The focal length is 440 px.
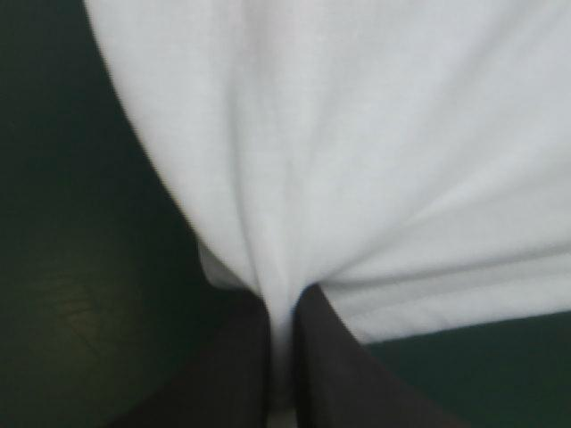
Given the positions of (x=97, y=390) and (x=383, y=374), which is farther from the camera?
(x=97, y=390)

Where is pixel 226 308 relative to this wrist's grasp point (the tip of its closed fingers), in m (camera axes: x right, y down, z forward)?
(-0.027, 0.023, 0.086)

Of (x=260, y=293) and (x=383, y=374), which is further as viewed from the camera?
(x=260, y=293)

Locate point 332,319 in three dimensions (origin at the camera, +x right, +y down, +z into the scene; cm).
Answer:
(1.1, 2.7, 9.2)

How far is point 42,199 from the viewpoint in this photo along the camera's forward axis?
202mm

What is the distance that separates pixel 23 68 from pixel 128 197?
0.072 m

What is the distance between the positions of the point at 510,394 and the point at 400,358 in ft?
0.185

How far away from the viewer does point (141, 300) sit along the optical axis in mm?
207

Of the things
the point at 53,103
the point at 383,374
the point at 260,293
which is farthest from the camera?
the point at 53,103

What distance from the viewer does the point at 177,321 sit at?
208 mm

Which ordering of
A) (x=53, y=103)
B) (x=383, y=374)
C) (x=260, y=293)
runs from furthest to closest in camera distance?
1. (x=53, y=103)
2. (x=260, y=293)
3. (x=383, y=374)

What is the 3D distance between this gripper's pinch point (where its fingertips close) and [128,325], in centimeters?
11.8

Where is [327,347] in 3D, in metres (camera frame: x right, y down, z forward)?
(0.008, 0.029, 0.082)

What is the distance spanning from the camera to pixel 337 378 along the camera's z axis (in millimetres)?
71

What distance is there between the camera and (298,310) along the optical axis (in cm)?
9.7

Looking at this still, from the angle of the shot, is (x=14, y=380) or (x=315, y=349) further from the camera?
(x=14, y=380)

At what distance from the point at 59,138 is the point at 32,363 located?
104 mm

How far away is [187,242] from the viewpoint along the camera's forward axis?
0.670 ft

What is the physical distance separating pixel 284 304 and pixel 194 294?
116mm

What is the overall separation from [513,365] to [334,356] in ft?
0.573

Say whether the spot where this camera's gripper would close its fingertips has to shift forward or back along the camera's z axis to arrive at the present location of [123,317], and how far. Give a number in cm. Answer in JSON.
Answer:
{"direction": "forward", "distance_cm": 8.7}

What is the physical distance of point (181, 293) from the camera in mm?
207

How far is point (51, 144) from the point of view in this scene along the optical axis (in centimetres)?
20.0

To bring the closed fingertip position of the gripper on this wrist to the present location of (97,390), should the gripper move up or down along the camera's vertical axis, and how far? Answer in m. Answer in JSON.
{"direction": "down", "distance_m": 0.062}

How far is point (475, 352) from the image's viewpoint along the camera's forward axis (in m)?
0.209

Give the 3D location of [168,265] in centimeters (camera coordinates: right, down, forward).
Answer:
(-5.3, 3.4, 20.6)

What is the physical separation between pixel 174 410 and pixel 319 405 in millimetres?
20
